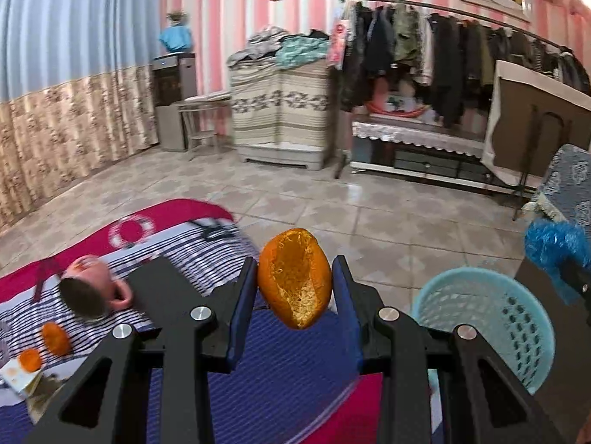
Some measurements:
Does the orange peel measure less than 2 centimetres from side to side?
=> No
Which one is more in the foreground, the orange peel or the basket? Reply in plain English.
=> The orange peel is nearer the lens.
Estimate how far from the lens the striped mat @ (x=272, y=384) is. (Unit: centimetres) No need to be exact. Reply in plain English.
=> Somewhere near 21 centimetres.
